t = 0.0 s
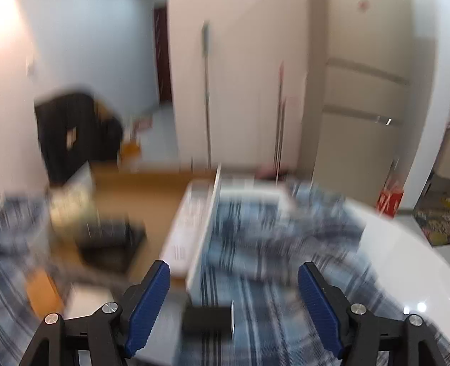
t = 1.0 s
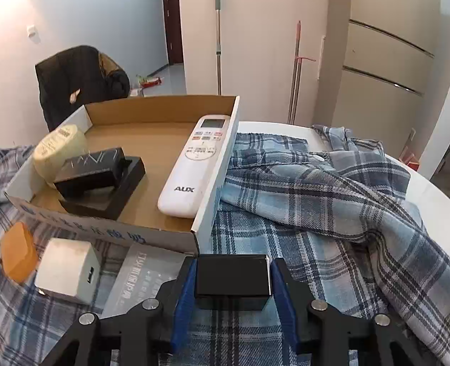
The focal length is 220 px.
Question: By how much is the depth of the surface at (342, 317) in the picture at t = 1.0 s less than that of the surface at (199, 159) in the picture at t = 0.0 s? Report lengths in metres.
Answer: 1.69

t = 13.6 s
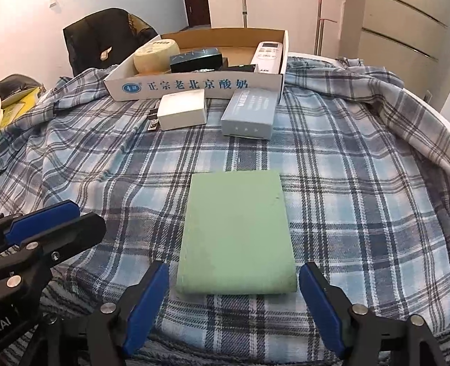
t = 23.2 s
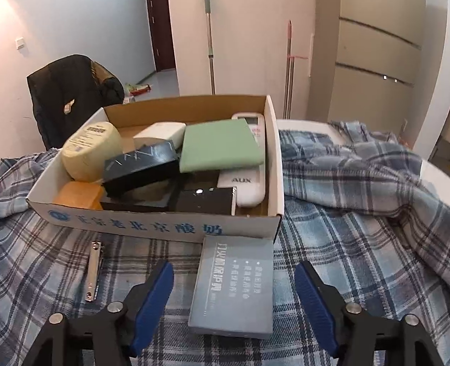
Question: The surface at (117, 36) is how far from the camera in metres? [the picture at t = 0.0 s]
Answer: 2.35

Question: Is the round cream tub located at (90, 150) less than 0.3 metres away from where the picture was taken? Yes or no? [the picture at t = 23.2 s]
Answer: yes

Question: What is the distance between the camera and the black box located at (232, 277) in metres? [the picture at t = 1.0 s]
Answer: 0.10

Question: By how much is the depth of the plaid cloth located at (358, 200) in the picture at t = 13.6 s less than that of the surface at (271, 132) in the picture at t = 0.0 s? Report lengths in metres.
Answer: 1.41

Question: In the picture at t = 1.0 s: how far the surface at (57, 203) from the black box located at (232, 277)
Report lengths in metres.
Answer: 0.21

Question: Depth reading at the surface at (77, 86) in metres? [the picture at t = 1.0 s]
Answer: 1.04

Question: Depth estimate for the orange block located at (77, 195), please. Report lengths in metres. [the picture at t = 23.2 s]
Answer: 0.18

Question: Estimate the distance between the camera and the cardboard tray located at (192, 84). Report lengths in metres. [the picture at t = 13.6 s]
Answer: 0.24

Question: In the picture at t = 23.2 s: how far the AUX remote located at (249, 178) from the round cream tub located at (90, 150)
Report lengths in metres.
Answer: 0.16

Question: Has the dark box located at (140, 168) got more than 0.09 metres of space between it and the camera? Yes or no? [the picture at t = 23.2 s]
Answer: yes

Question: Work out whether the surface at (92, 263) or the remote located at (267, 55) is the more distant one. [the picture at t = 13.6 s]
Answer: remote located at (267, 55)

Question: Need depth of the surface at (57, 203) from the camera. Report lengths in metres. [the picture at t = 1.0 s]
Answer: 0.19

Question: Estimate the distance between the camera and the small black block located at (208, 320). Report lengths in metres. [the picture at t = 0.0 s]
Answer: 0.15

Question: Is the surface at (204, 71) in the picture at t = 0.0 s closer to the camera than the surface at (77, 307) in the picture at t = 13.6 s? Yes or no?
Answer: no

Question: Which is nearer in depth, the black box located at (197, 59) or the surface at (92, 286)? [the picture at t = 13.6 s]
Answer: surface at (92, 286)

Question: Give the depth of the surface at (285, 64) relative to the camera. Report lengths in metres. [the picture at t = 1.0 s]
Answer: 1.27

